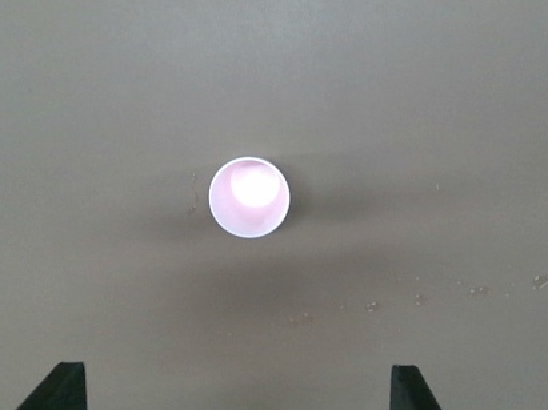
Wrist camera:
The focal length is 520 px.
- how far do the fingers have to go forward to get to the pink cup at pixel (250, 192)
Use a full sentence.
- The pink cup at pixel (250, 192) lies ahead of the gripper tips, along the gripper axis, by 39.5cm.
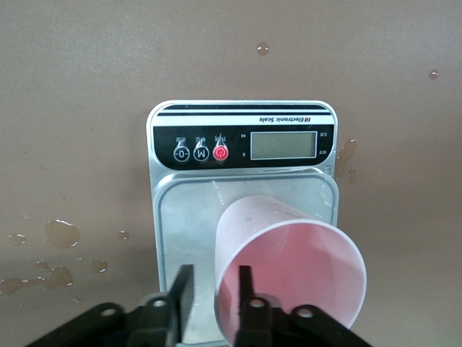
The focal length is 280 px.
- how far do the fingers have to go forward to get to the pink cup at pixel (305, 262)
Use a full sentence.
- The pink cup at pixel (305, 262) lies ahead of the gripper tips, along the gripper axis, by 3.7cm.
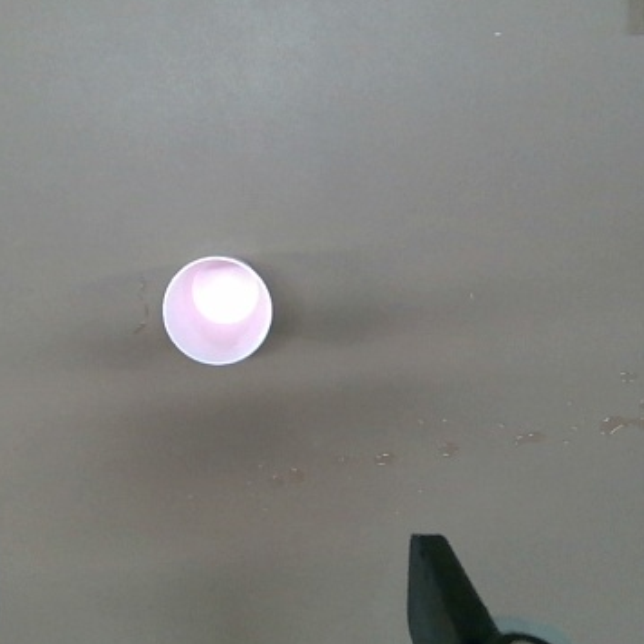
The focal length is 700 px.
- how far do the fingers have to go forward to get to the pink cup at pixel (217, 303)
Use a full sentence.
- The pink cup at pixel (217, 303) lies ahead of the gripper tips, along the gripper axis, by 39.7cm.
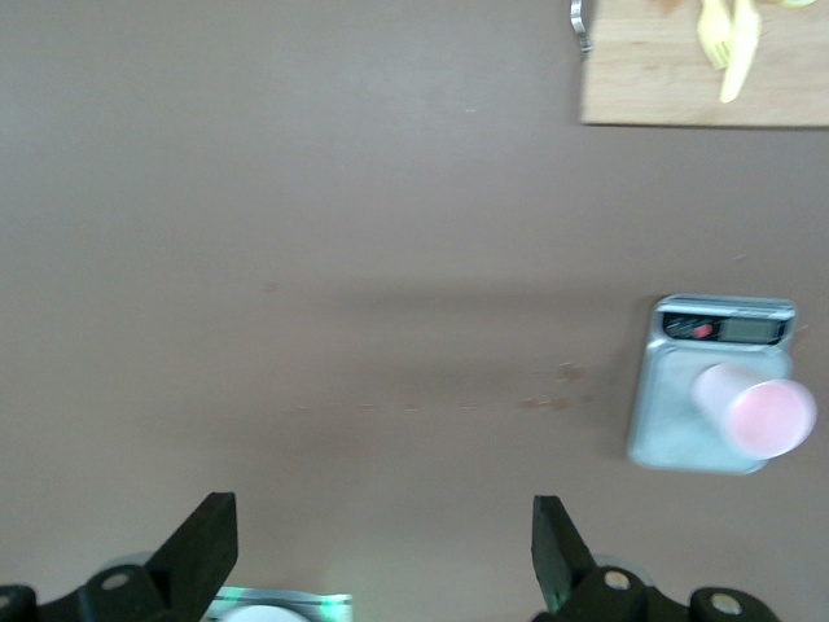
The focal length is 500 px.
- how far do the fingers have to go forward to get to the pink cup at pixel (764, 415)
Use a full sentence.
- The pink cup at pixel (764, 415) lies ahead of the gripper tips, along the gripper axis, by 27.5cm.
